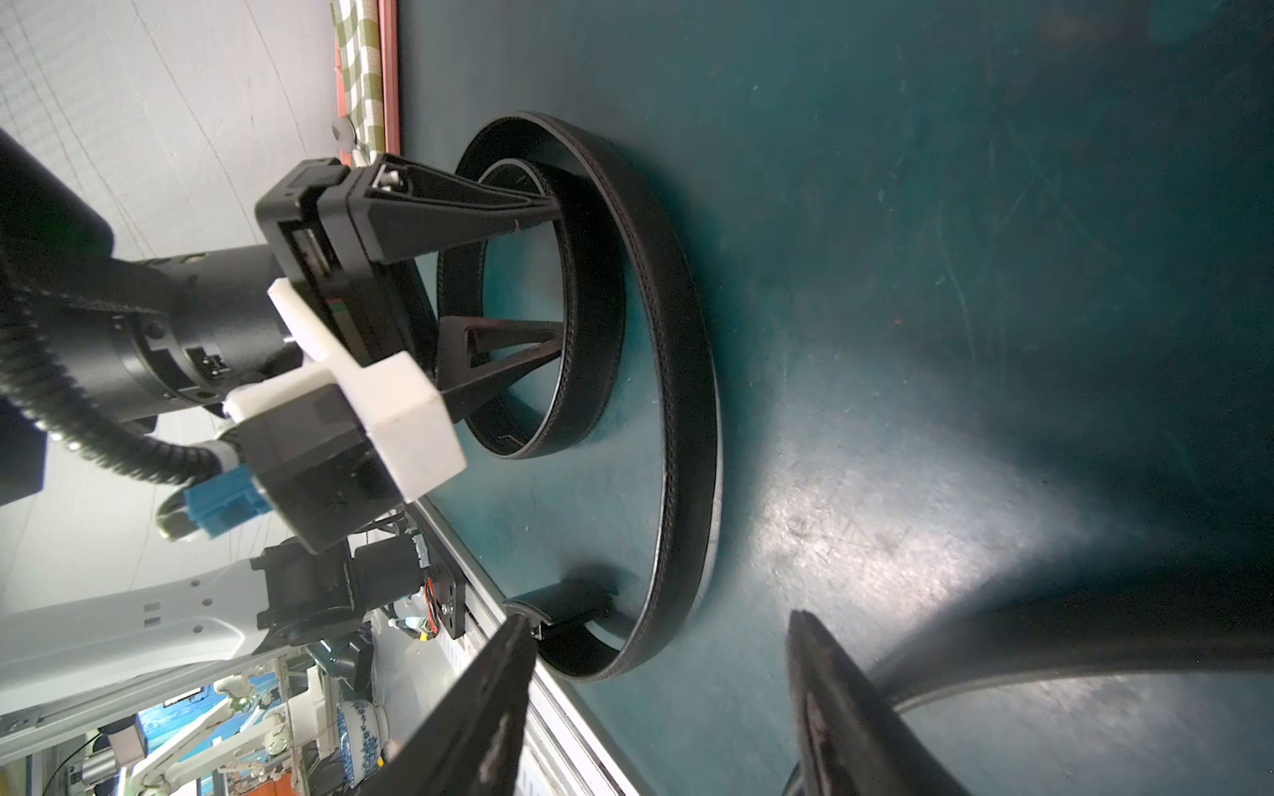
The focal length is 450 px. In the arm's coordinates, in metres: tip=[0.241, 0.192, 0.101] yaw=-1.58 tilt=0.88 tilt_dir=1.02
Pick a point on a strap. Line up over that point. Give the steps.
Strap: at (674, 545)
Spot straight below the gripper: (836, 532)
Offset right in the picture ~ -0.054 m
Offset up in the picture ~ -0.011 m
Picture right, in the arm's axes = (cos(yaw), sin(yaw)) = (cos(-1.58), sin(-1.58)) = (-0.009, -1.000)
Picture up, in the arm's axes = (-sin(yaw), cos(yaw)) = (1.000, -0.009)
Move = offset right * picture right + offset up * picture up = -0.054 * (-0.009, -1.000) + (-0.011) * (1.000, -0.009) = (-0.011, 0.054) m
New position = tip + move = (0.241, 0.192) + (-0.011, 0.054) = (0.230, 0.246) m
Length of the move = sqrt((-0.011)**2 + 0.054**2) = 0.055 m
Lined up before the move (within 0.02 m)? 0.055 >= 0.02, so no
